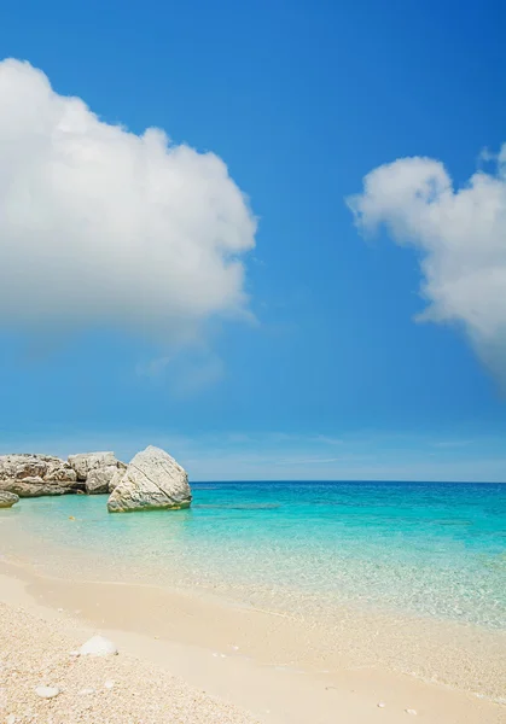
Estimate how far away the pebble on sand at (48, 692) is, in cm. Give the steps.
Opposite edges: (35, 691), (59, 692)
Actual size ≈ 21.9 cm
Size in pixels = √((59 − 35)² + (692 − 691)²) = 24 px
Focal length ≈ 500 px
Distance from the camera = focal length × actual size ÷ size in pixels = 500 × 21.9 ÷ 24 = 456.2 cm
